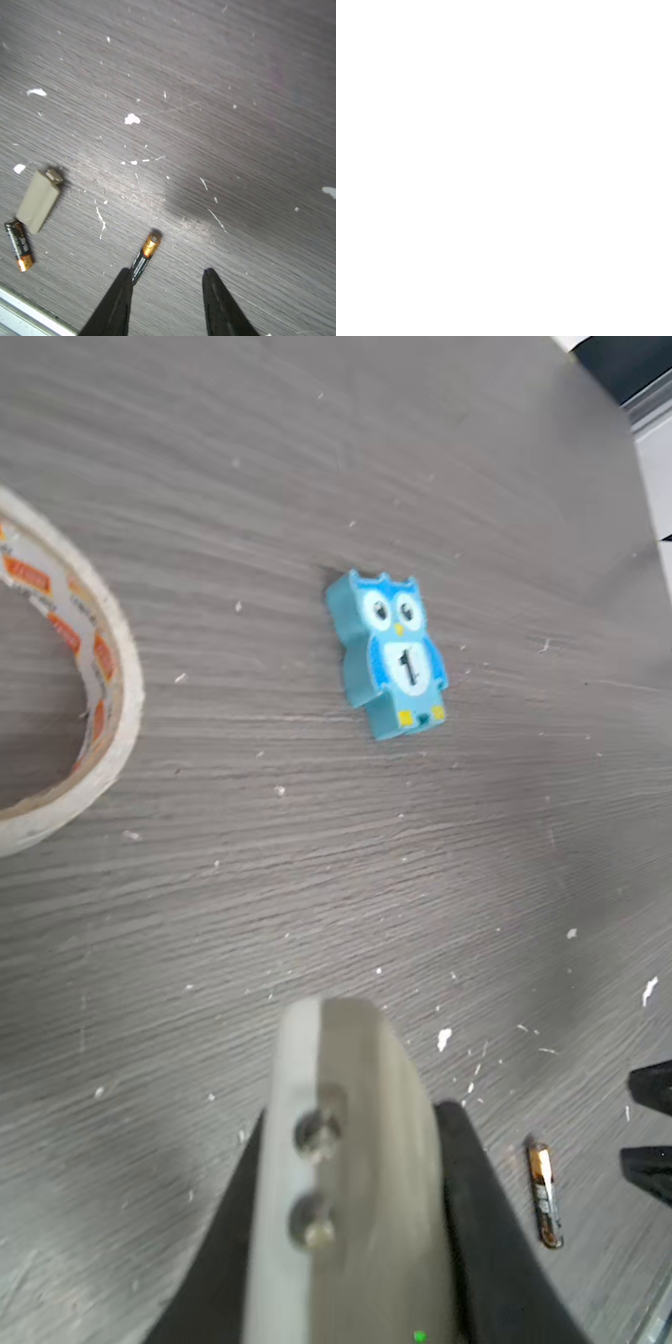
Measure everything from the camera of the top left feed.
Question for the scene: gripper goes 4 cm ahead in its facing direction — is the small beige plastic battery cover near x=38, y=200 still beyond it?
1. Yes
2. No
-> 1
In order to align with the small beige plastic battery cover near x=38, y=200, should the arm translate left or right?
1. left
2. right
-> 1
